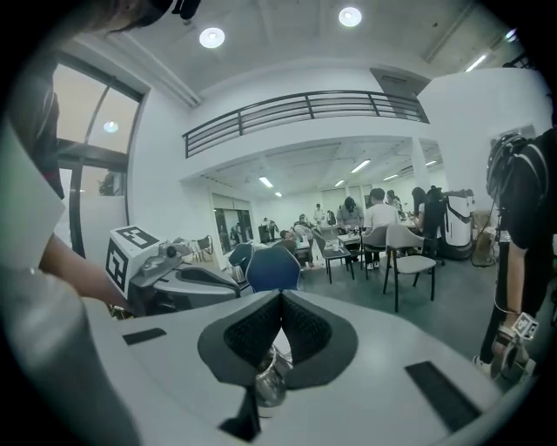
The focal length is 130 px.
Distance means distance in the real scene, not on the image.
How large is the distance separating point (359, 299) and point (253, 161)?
3633mm

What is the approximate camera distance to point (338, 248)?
195.0 centimetres

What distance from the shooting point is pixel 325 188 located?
575.7cm

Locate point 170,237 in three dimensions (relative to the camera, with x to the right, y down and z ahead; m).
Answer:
(-2.412, 0.297, 2.372)

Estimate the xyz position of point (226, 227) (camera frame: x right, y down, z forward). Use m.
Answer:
(-2.137, 0.160, 5.000)

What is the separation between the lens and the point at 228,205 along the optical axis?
5.229 meters

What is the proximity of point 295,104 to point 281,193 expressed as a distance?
3.917m

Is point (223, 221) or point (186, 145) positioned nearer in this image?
point (186, 145)

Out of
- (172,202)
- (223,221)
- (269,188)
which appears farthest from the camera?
(269,188)

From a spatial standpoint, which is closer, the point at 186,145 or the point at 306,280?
the point at 306,280

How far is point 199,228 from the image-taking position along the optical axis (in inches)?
130.61

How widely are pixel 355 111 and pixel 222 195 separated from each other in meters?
4.855

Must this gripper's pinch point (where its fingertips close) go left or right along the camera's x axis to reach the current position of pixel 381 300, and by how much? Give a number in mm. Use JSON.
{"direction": "right", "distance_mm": 1183}

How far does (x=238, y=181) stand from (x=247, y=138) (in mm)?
2328

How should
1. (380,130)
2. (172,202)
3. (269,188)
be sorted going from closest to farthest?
(380,130), (172,202), (269,188)

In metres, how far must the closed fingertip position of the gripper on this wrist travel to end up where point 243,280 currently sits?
1.470

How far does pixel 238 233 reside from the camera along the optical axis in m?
5.847

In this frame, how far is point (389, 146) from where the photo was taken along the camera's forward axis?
2.956m

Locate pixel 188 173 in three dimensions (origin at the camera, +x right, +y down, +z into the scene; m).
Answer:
(-2.199, -1.195, 2.654)

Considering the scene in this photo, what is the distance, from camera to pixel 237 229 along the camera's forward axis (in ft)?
18.884

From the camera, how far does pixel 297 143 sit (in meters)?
2.280

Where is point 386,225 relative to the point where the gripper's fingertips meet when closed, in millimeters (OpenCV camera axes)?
(1369, -35, 1311)

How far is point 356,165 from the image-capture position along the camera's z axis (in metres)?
4.215

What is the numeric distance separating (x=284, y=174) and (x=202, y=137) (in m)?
2.827

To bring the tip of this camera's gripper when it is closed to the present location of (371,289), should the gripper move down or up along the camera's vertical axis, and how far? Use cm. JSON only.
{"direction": "down", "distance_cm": 82.6}

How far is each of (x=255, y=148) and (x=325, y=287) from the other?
2.779 m

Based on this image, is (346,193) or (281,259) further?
(346,193)
